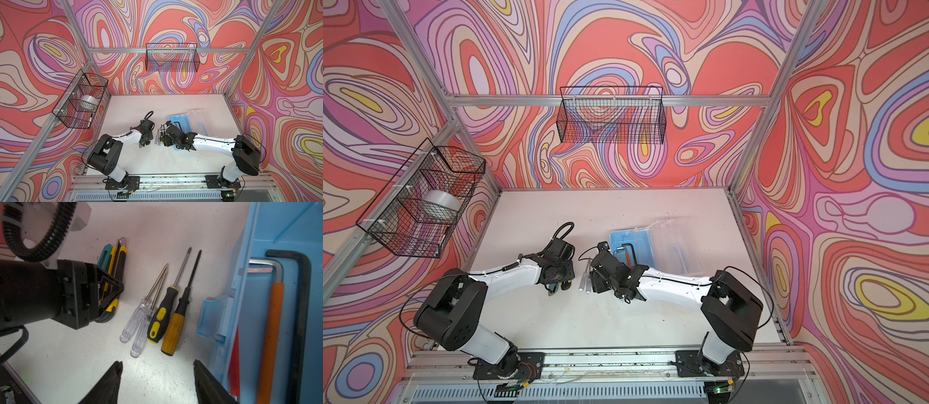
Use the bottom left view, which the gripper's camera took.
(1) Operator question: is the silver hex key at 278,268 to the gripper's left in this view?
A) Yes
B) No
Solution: B)
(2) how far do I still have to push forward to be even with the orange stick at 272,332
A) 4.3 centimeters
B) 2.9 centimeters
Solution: A)
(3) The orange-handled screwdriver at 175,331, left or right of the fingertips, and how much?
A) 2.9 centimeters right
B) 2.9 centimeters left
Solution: A)
